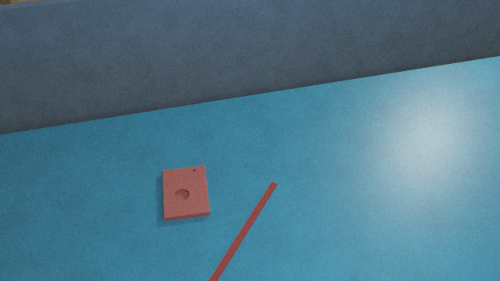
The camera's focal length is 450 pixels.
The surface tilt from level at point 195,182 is 0°.
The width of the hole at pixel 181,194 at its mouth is 2.7 cm.
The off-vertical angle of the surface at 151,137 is 90°.
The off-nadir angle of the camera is 42°.
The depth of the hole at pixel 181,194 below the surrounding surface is 0.8 cm.
